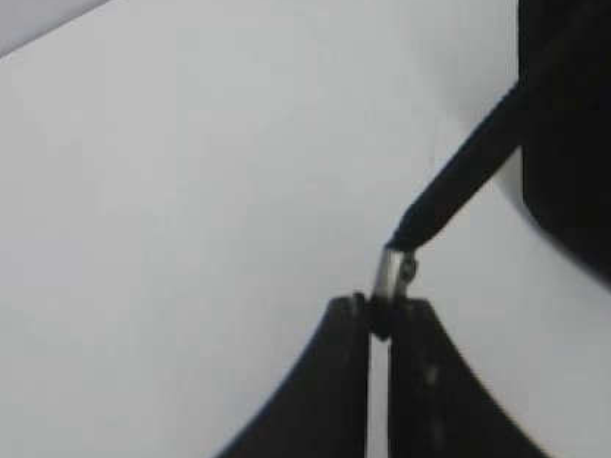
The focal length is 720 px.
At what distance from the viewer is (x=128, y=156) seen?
16.17 inches

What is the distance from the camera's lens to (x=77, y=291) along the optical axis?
379 mm

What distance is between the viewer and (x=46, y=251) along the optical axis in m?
0.401

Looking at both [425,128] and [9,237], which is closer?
[425,128]

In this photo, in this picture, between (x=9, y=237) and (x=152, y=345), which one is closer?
(x=152, y=345)

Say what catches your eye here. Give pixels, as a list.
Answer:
- thin black strap (482, 153)

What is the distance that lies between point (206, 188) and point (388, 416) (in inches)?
11.26

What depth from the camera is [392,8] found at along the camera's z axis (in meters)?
0.383

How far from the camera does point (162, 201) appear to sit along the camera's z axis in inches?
15.14

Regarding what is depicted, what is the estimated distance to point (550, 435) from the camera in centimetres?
25.8

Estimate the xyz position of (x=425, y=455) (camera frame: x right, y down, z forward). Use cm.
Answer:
(1.3, 2.3, 7.7)

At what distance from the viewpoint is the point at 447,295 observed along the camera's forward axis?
0.973 ft

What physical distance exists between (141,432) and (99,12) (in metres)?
0.287

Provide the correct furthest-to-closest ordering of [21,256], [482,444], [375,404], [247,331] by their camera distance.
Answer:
1. [21,256]
2. [247,331]
3. [375,404]
4. [482,444]

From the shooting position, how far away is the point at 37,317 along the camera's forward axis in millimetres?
381

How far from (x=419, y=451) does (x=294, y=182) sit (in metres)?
0.282

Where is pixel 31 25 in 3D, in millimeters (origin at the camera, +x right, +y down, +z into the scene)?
(-178, -133, 481)

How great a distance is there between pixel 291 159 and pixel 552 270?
0.142m
